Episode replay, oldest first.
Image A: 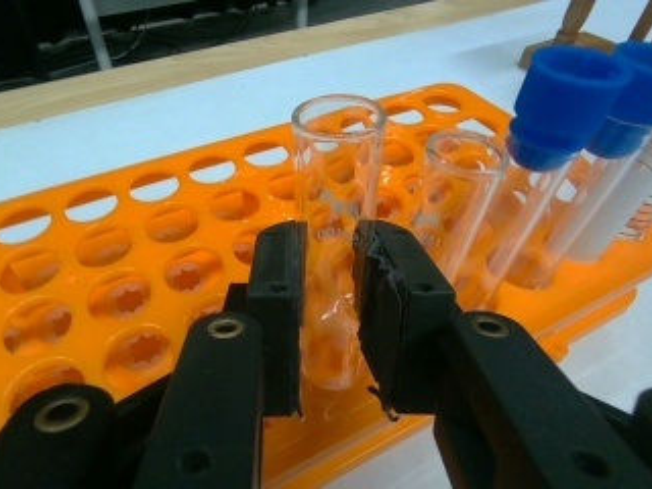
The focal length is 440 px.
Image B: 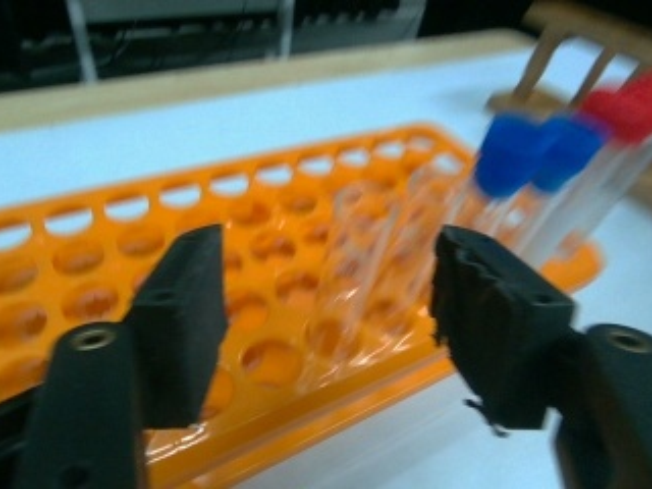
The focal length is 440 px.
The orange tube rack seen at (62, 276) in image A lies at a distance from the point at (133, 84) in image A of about 10.7 inches.
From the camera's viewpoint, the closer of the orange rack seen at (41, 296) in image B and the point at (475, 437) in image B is the orange rack seen at (41, 296) in image B.
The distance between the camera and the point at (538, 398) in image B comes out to 3.1 inches.
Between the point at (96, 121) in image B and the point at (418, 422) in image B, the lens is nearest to the point at (418, 422) in image B.
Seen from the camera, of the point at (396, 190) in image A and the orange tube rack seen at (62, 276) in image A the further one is the point at (396, 190) in image A.
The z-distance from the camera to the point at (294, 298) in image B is 6.3 inches.
